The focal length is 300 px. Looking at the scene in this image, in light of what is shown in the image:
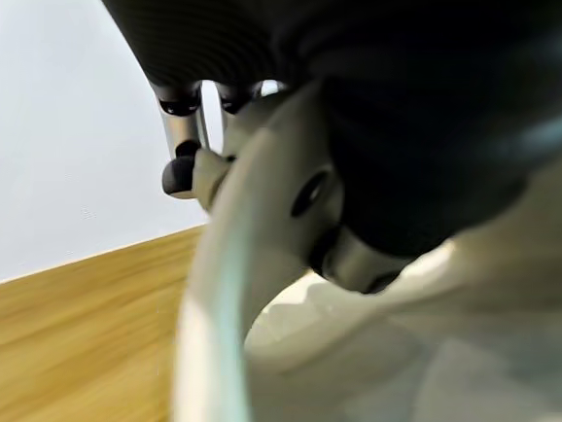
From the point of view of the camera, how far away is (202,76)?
80 millimetres

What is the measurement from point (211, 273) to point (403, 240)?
0.048 meters

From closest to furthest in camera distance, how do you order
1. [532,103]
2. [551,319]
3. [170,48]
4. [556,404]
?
[532,103] → [170,48] → [556,404] → [551,319]

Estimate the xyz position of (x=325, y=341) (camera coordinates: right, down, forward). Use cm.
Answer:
(2.1, 6.3, 14.2)

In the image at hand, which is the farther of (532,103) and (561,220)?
(561,220)

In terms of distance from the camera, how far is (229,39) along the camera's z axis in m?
0.065

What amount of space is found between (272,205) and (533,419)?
12.8 centimetres

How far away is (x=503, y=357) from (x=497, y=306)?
0.029 metres

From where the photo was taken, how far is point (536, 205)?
145 millimetres

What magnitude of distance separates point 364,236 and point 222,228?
38 millimetres

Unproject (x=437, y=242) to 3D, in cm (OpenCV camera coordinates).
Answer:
(4.0, 0.8, 7.7)

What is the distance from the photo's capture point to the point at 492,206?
0.222 feet

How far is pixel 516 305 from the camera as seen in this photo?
0.483 feet

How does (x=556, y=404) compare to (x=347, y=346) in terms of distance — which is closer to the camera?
(x=556, y=404)

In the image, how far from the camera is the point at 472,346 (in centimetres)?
13.4

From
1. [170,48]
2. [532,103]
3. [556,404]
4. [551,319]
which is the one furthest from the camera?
[551,319]

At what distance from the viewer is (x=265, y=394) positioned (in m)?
0.118

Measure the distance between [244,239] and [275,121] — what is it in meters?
0.027

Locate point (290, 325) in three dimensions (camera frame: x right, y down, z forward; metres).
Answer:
(0.005, 0.058, 0.150)

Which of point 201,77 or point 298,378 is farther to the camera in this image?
point 298,378

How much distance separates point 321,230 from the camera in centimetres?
8.6

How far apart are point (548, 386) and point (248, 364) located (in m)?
0.121

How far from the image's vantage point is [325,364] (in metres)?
0.140
